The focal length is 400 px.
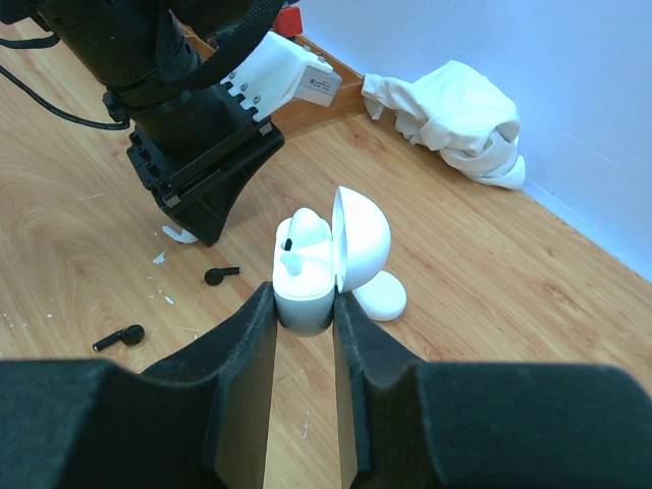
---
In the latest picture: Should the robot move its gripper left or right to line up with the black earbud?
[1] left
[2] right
1
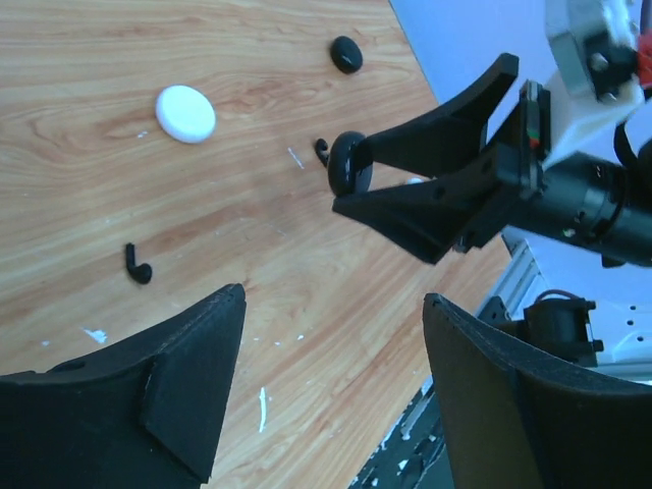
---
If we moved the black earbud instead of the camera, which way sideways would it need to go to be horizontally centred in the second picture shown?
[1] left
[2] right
2
